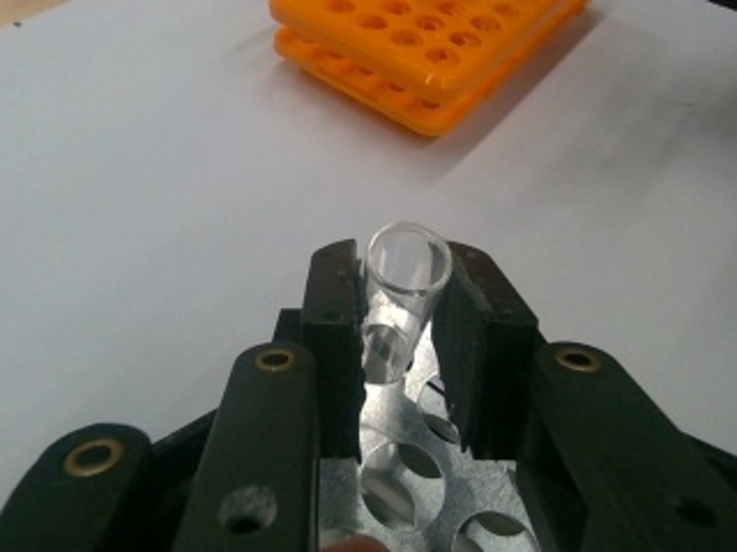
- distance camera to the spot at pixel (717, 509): 2 inches
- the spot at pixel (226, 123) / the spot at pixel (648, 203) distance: 9 inches
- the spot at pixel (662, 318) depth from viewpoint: 9 inches
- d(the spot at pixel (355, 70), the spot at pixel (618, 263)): 7 inches
